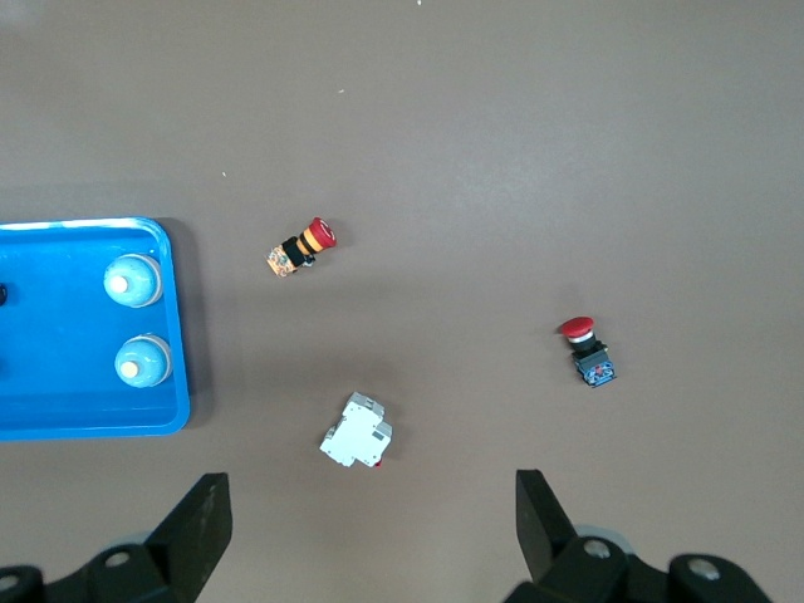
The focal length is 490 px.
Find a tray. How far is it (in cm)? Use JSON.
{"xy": [63, 329], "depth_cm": 60.4}
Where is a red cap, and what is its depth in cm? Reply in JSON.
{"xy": [319, 229], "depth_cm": 54.3}
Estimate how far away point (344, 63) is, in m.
0.55
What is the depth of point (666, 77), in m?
0.54
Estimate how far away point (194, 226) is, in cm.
58.0
